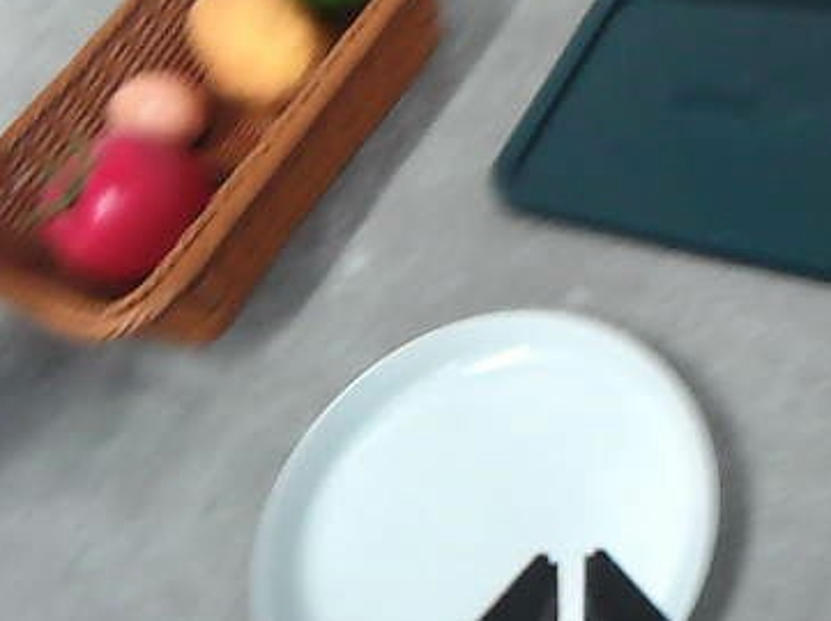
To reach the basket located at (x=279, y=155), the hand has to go left.
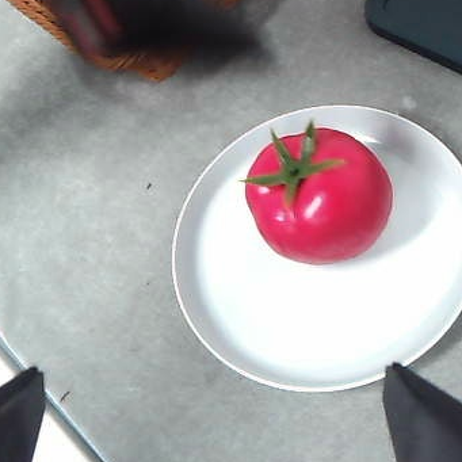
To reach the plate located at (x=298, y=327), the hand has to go right.
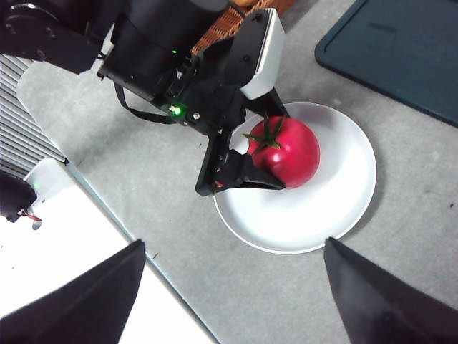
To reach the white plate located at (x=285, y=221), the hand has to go right.
